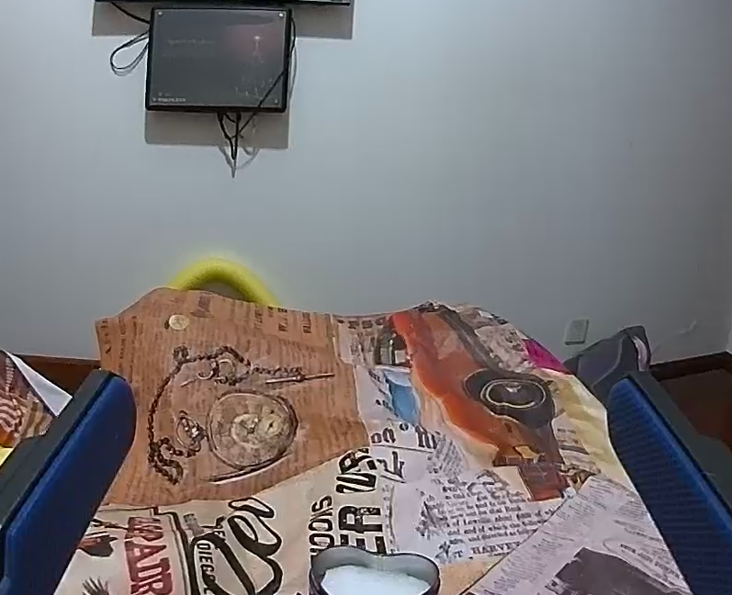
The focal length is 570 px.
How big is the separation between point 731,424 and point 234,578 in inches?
77.11

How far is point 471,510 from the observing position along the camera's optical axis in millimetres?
532

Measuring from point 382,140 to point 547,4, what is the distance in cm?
71.4

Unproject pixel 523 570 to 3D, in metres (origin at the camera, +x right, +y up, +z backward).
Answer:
(0.136, -0.245, -0.445)

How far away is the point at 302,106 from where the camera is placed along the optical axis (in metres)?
1.540

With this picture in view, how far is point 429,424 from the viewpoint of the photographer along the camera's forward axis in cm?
82.8

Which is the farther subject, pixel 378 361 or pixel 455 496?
pixel 378 361

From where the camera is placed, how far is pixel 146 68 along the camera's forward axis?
142.9 centimetres

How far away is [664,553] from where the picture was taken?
431 millimetres

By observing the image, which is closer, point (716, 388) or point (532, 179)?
point (532, 179)

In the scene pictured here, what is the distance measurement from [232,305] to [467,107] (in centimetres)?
101.2

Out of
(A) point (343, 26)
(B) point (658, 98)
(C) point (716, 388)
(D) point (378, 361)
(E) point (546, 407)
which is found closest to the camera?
(E) point (546, 407)

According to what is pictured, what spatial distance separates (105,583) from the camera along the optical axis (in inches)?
15.78

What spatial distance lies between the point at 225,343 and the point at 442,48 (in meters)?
1.161

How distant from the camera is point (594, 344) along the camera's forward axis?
1.829 metres

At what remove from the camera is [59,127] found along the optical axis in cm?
142.3

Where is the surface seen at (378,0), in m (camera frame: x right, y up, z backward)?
(0.037, 0.858, -1.480)

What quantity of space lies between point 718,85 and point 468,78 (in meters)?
1.078

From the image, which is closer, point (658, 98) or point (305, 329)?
point (305, 329)

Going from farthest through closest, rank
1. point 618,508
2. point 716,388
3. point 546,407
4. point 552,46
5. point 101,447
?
point 716,388 → point 552,46 → point 546,407 → point 618,508 → point 101,447

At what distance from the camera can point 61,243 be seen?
1524 mm

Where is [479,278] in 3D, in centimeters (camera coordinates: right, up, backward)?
(36.8, 5.7, -180.8)

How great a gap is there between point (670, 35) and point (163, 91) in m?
1.734
